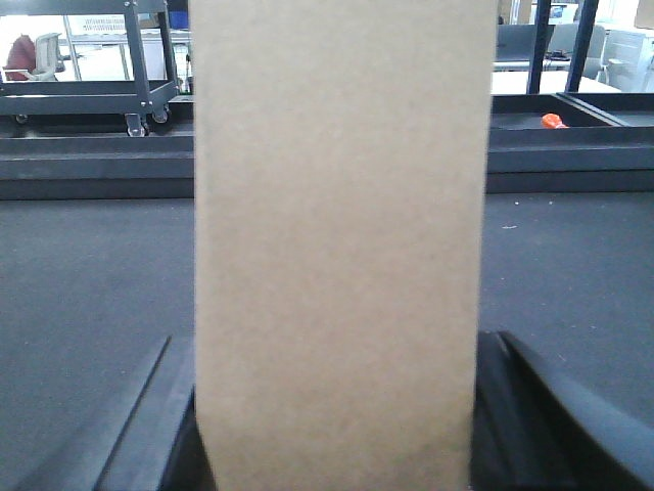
What's the camera depth reading for the cardboard box at (337,205) (centimetres)? Answer in a sentence.
The range from the camera to the cardboard box at (337,205) is 8.4cm.

Please report the distance between the lens and the spot at (431,382). I need it in centimetres. Answer in a sentence.
Seen from the camera, the spot at (431,382) lies at a depth of 8.7cm.

Along the viewing direction, how far away is the spot at (145,196) (centimetres)? Answer in a sentence.
The distance from the camera to the spot at (145,196) is 95.7cm.

Tell me how far into the scene the spot at (19,292) sits, measured from the camera. I need it in centimetres. Answer in a sentence.
The depth of the spot at (19,292) is 67.3cm.

